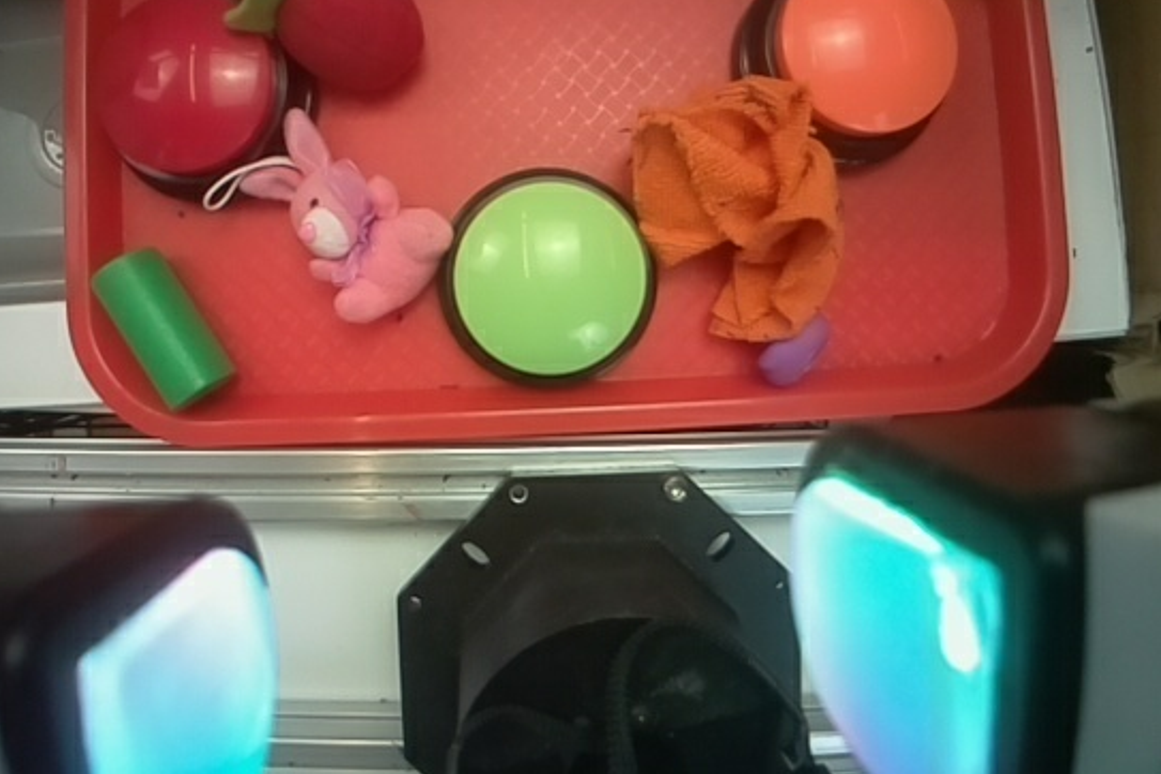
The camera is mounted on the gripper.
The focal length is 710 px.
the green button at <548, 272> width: 8.1 cm
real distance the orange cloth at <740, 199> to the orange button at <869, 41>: 8.2 cm
